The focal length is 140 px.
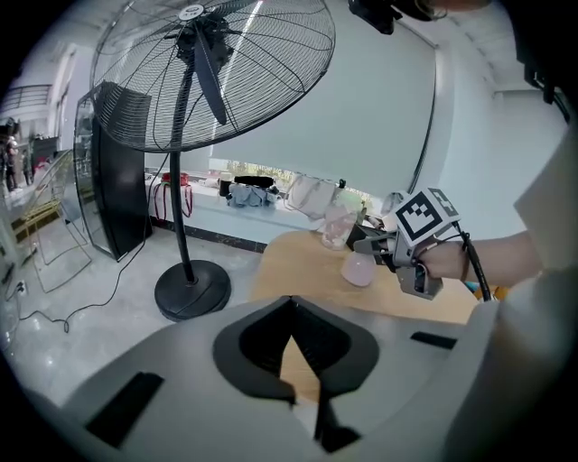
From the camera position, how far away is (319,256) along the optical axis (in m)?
0.370

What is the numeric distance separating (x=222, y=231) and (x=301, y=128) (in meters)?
0.925

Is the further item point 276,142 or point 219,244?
point 219,244

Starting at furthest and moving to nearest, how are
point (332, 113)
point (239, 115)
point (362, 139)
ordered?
point (362, 139), point (332, 113), point (239, 115)

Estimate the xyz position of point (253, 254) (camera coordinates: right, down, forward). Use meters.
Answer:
(-0.268, 0.173, 1.005)

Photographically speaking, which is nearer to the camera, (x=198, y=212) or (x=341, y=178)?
(x=198, y=212)

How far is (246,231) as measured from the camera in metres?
0.944

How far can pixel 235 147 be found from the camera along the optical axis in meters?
0.860

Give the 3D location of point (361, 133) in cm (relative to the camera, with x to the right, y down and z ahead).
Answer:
(53.7, -71.9, 81.2)

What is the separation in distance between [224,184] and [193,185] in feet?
1.234

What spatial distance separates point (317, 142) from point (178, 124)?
84.2 centimetres

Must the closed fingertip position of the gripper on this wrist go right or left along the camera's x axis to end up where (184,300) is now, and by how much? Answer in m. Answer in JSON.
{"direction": "left", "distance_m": 0.495}

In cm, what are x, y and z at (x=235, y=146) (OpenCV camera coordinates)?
(-38.6, -61.1, 85.7)

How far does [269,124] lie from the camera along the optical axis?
795 millimetres

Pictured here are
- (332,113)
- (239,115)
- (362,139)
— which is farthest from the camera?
(362,139)

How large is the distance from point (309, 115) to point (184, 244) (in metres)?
1.067

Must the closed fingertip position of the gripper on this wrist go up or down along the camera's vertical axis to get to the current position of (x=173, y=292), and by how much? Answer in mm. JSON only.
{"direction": "down", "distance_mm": 248}

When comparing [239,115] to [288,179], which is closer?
[239,115]

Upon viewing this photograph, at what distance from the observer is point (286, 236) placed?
0.432 meters

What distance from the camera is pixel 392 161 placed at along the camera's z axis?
892 mm

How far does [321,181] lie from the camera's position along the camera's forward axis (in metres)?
0.803

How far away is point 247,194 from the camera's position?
0.777 metres

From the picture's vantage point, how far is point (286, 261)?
32.4 centimetres

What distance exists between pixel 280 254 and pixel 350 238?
0.270 m

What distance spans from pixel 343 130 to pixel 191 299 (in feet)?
4.521

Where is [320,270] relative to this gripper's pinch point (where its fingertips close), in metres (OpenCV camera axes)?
(0.068, 0.042, 0.210)

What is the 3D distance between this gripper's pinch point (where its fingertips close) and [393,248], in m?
0.200
